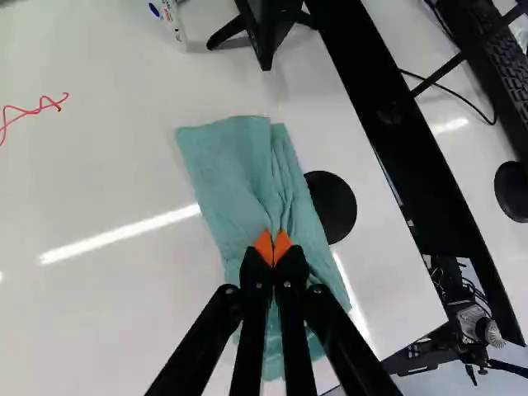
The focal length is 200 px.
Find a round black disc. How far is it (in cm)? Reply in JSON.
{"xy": [332, 209], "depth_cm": 23.9}
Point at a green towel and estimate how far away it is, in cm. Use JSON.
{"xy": [224, 161], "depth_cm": 21.5}
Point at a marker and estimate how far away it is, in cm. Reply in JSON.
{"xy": [172, 18], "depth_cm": 20.6}
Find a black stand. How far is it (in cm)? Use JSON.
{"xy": [266, 28], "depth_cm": 17.1}
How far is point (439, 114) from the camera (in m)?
0.272
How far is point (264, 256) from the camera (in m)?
0.153
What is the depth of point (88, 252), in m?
0.201
